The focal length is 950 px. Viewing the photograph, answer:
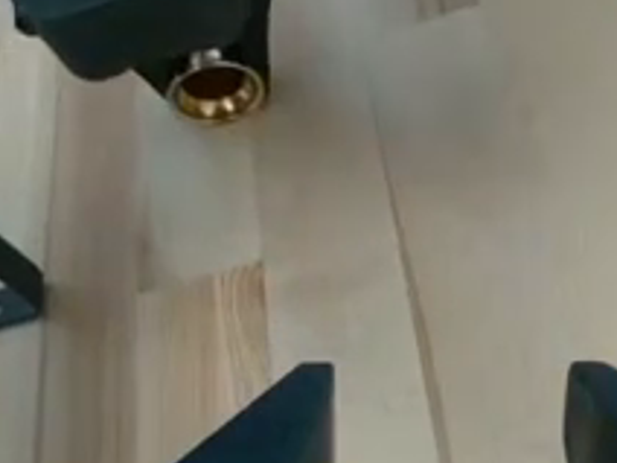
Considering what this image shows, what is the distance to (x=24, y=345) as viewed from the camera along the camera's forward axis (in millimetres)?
330

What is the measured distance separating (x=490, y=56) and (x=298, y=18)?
0.08 metres

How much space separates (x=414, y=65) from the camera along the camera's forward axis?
340mm

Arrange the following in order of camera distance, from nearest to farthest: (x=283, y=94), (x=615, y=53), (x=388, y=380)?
(x=388, y=380)
(x=615, y=53)
(x=283, y=94)

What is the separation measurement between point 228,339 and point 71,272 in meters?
0.07

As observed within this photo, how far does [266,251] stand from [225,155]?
0.05 metres

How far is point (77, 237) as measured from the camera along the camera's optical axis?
0.35 metres

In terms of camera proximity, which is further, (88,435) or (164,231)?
(164,231)

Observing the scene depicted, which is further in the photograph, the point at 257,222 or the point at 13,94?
the point at 13,94

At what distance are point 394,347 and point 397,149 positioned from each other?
0.07 m

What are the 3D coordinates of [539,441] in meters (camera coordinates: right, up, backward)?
(0.062, -0.056, -0.249)

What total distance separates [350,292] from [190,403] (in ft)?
0.20

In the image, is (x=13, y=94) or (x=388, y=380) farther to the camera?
(x=13, y=94)

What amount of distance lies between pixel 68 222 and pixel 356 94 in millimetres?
117

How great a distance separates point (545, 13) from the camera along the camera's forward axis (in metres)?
0.33

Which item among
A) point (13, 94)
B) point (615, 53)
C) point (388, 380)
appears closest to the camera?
point (388, 380)

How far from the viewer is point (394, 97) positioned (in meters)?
0.34

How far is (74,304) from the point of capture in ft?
1.09

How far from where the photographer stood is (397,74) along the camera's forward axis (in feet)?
1.11

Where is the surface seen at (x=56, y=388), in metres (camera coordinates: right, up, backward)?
(-0.082, -0.052, -0.316)

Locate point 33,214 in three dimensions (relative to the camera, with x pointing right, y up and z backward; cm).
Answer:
(-10.3, 0.7, -36.4)

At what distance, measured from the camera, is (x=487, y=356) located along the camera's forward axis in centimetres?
26.8

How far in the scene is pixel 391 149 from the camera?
32.2 cm
